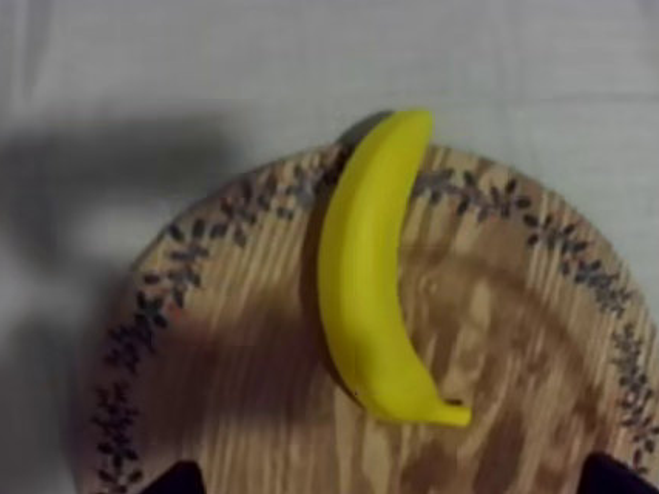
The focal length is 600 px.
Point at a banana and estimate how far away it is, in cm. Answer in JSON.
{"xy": [372, 294], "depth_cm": 27.6}
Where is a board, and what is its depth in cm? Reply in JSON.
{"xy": [508, 479], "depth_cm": 32.9}
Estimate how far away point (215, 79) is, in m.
0.299
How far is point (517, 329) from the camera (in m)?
0.325
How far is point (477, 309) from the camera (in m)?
0.320
